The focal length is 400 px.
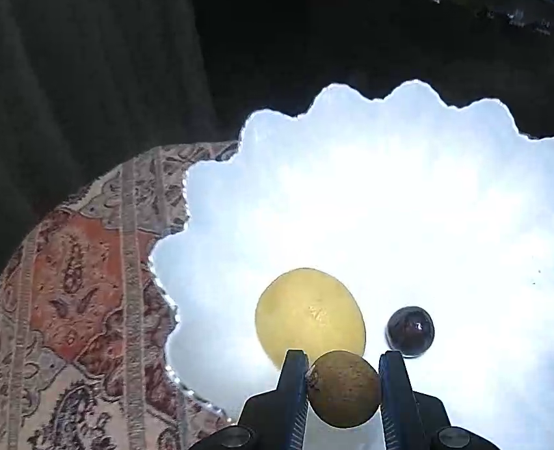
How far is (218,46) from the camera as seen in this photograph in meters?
0.504

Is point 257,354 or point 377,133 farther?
point 377,133

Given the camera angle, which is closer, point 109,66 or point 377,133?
point 377,133

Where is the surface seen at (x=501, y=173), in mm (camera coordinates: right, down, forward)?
(162, -41, 259)

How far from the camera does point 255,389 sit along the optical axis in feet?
0.611

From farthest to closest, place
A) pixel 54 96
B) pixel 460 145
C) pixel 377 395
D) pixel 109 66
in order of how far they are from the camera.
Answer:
pixel 109 66 → pixel 54 96 → pixel 460 145 → pixel 377 395

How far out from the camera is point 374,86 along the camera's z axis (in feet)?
1.480

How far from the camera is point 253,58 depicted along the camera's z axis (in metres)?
0.497

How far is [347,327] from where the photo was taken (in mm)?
188

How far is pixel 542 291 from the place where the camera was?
0.219m

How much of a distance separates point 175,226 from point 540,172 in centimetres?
27.8

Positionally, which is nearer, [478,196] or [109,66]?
[478,196]

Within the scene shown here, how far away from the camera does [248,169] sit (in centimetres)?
26.5

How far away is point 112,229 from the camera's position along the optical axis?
1.041ft

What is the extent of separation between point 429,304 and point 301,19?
1.164 ft

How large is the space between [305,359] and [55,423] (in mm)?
205

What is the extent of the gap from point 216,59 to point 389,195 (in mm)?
361

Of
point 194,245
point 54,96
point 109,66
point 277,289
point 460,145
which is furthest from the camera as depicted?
point 109,66

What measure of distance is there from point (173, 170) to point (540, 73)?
37.9 cm

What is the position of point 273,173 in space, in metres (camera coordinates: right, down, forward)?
(-0.003, -0.035, 0.273)

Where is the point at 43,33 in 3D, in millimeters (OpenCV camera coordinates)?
(-255, -204, 337)

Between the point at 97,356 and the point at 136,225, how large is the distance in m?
0.114

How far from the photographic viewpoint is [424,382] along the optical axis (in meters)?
0.203
